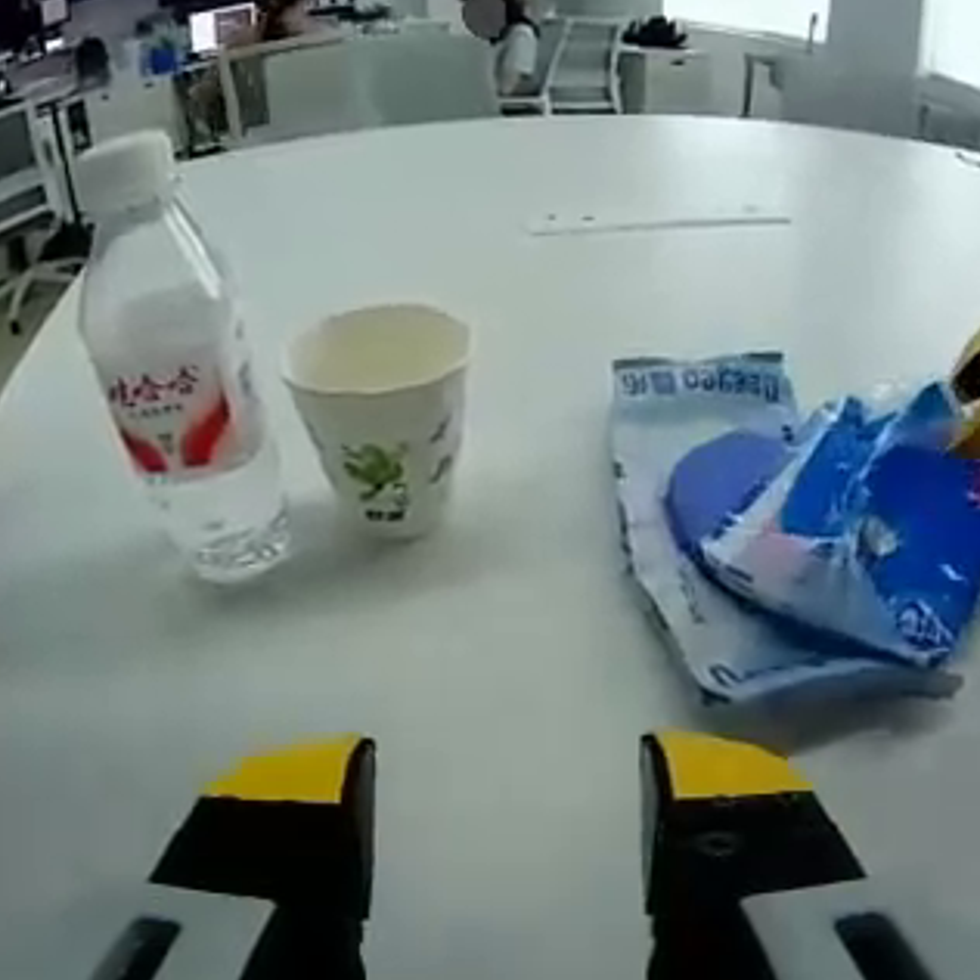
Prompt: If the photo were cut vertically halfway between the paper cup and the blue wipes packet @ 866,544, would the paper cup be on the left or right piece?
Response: left

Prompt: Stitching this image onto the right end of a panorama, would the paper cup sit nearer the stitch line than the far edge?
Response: yes

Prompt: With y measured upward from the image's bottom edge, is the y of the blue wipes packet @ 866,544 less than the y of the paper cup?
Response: yes

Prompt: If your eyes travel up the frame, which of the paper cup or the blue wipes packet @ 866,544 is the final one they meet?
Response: the paper cup

